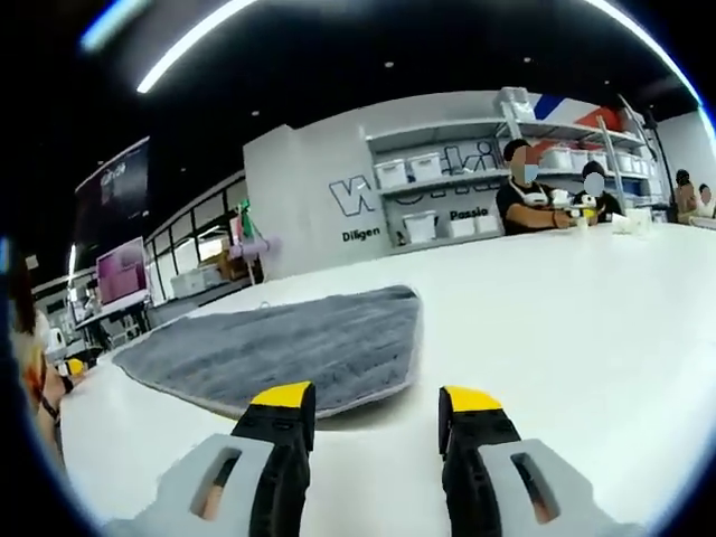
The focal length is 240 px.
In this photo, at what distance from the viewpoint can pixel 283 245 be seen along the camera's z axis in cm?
280.7

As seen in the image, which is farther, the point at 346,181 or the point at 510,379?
the point at 346,181

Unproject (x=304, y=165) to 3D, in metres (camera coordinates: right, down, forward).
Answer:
(-0.866, -1.502, 2.707)

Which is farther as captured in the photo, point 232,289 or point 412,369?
point 232,289

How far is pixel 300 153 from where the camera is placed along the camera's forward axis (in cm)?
266.8

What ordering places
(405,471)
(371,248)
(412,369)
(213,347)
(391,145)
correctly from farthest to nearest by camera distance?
(371,248) → (391,145) → (213,347) → (412,369) → (405,471)

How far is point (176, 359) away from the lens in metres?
0.249

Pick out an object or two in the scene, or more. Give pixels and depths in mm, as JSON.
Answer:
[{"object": "towel", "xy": [291, 348], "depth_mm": 243}]

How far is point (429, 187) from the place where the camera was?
2.538 metres

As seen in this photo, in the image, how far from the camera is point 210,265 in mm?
2388

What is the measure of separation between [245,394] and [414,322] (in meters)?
0.183

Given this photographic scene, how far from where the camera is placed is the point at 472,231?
2.091 metres

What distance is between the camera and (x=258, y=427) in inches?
2.75

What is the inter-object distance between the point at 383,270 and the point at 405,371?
1.946 feet

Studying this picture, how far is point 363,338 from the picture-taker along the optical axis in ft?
0.765

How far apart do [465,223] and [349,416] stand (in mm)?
2243

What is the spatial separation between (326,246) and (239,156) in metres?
2.131

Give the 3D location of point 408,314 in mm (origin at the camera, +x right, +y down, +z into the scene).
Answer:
(44, 40, 278)
